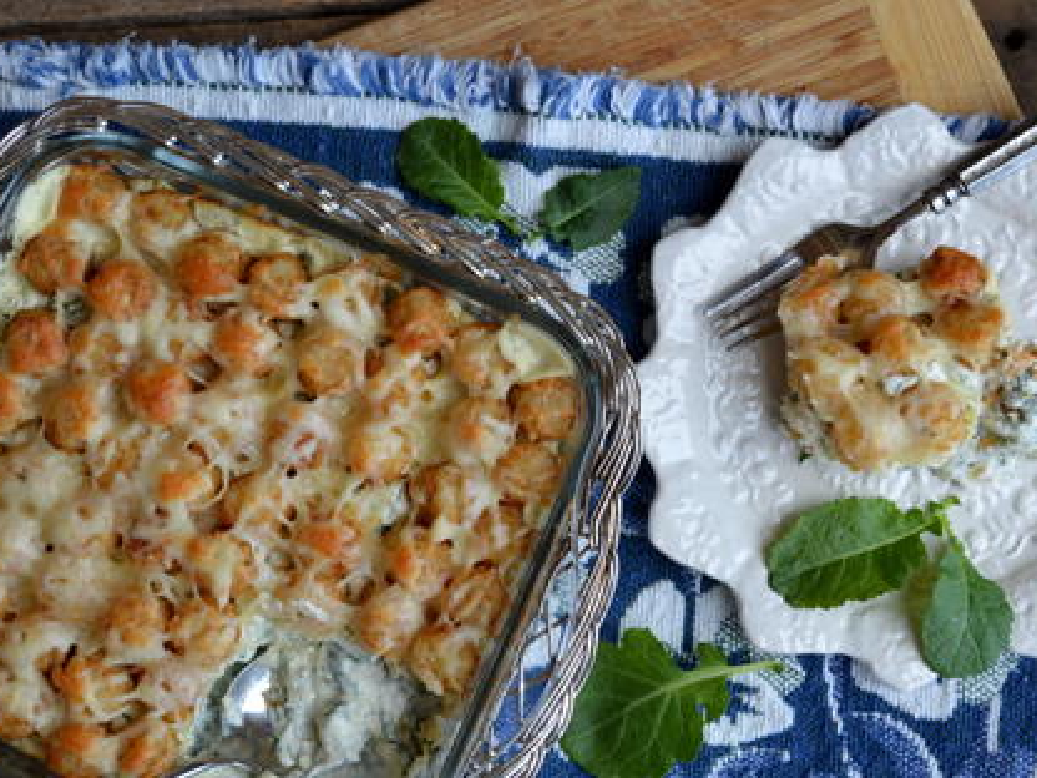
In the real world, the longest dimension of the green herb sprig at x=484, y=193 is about 9.4 centimetres.
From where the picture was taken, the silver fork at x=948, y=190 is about 74.7 centimetres away.
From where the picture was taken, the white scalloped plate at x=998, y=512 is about 76.5 centimetres away.
